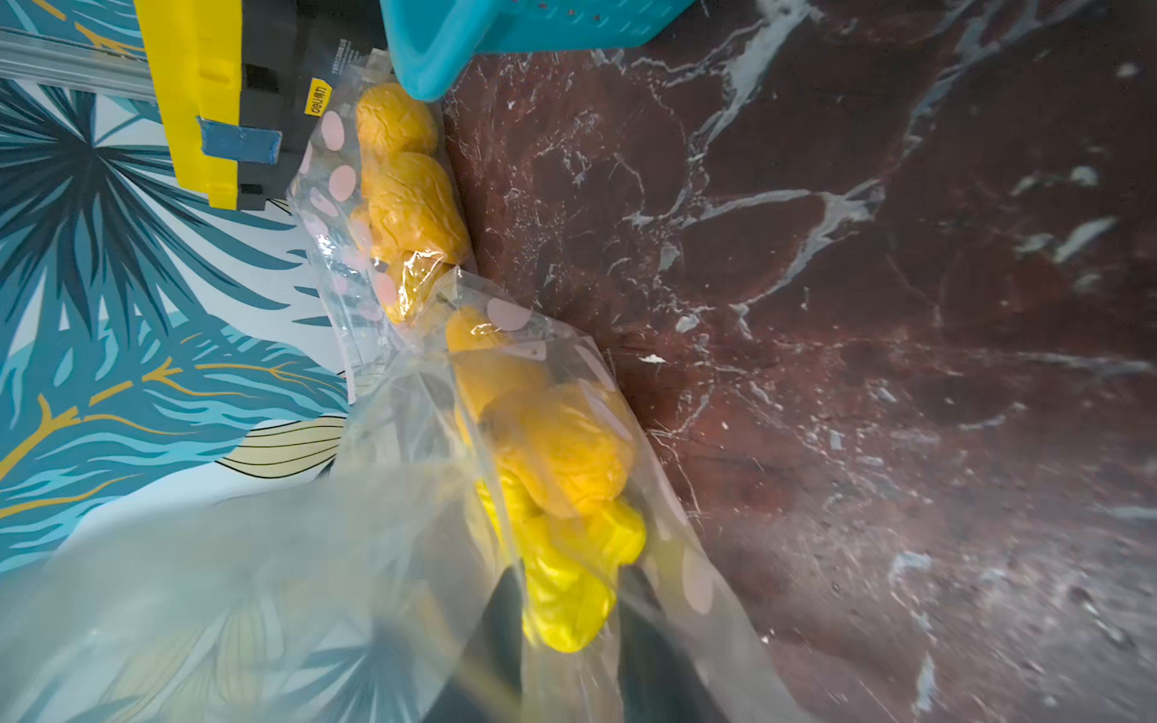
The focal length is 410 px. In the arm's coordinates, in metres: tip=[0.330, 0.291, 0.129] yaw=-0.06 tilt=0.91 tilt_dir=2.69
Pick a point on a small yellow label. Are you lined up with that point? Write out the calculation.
Small yellow label: pixel (319, 88)
Going straight down, the gripper lands at: (784, 458)
Offset right in the picture ≈ -0.346 m
Offset up in the picture ≈ 0.216 m
Picture right, in the arm's axes = (cos(yaw), sin(yaw)) = (cos(-0.06), sin(-0.06)) = (0.998, -0.060)
Picture up, in the arm's axes = (-sin(yaw), cos(yaw)) = (0.060, 0.998)
Move = offset right × picture right + offset up × picture up = -0.346 × (0.998, -0.060) + 0.216 × (0.060, 0.998) = (-0.332, 0.236) m
Goal = tip + move = (0.330, 0.291) + (-0.332, 0.236) = (-0.002, 0.527) m
Distance to move = √((-0.332)² + 0.236²) = 0.407 m
Lined up (within 0.02 m)? 0.407 ≥ 0.02, so no
